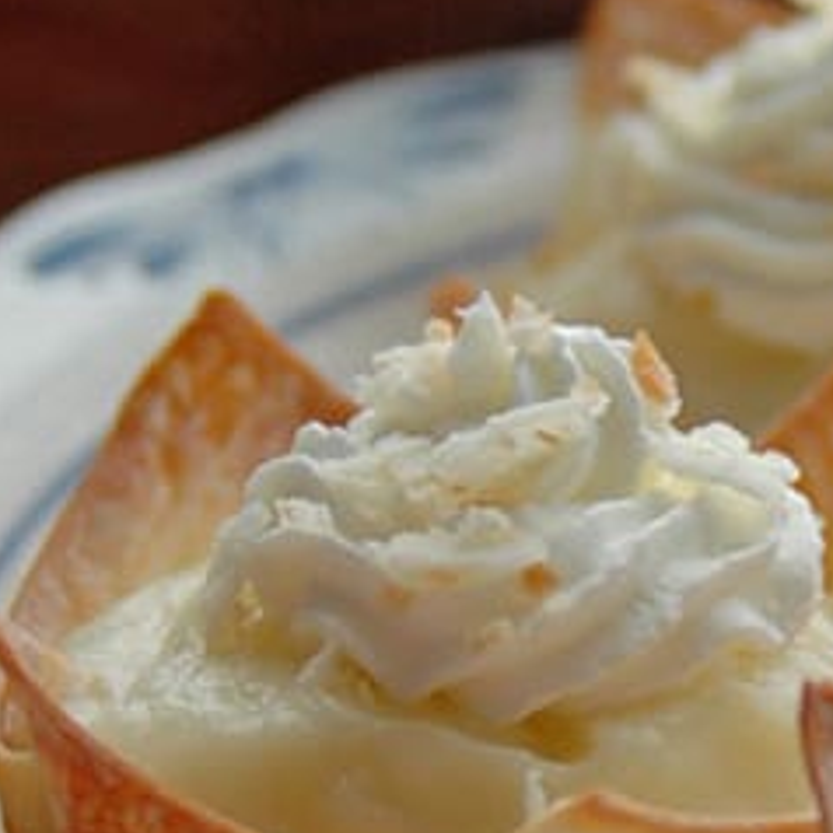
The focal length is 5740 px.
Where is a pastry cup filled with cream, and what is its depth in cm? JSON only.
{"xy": [484, 698], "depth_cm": 32.9}
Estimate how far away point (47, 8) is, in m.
0.480
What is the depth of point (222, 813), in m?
0.330
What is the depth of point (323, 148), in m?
0.422
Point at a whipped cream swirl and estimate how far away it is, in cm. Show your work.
Position in the image: (516, 526)
Edges: (222, 533), (820, 526)
Span in the image = √((820 - 222)² + (533 - 526)²) = 598 px
Physical span ≈ 3.5 cm
Depth = focal length × physical span / span in the image = 5740 × 3.5 / 598 = 33.6 cm
